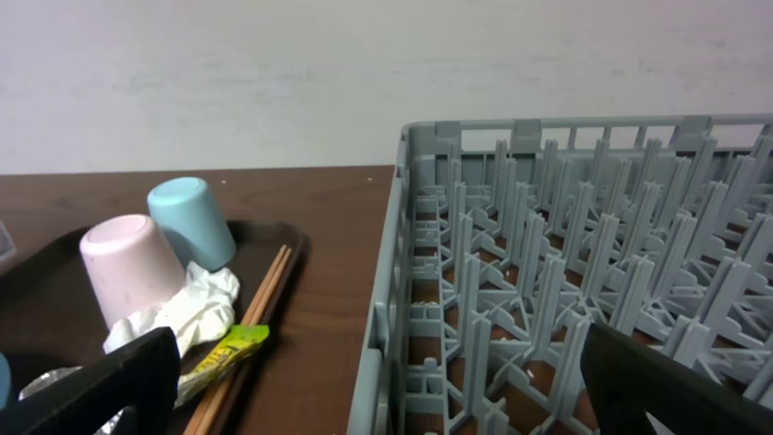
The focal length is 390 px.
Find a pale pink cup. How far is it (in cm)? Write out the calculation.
Position in the image: (135, 271)
Edges: (109, 220), (149, 306)
Size in pixels = √((149 - 109)² + (306 - 220)²) = 95 px
Real size ≈ 8.0 cm
Distance = focal length · real size / size in pixels = 390 · 8.0 / 95 = 32.8 cm
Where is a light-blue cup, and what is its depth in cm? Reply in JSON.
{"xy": [186, 213], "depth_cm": 37.0}
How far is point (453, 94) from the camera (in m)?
0.56
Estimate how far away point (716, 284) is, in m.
0.24
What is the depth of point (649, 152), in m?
0.41
